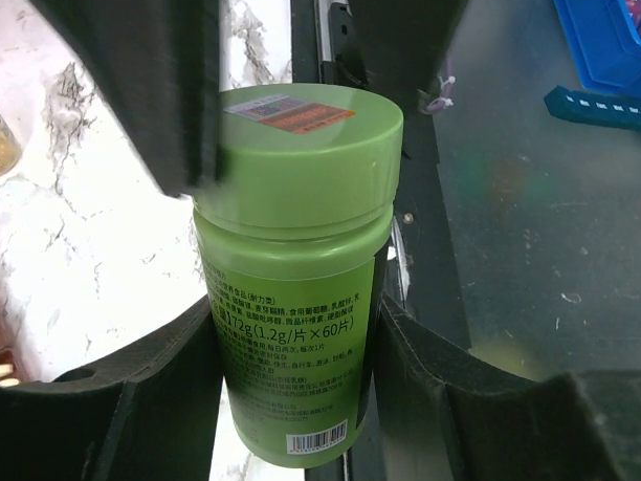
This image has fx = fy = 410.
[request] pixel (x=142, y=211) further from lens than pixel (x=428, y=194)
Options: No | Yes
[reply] No
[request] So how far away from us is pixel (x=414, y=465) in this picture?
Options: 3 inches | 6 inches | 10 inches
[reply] 3 inches
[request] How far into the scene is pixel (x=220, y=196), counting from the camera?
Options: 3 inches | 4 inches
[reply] 3 inches
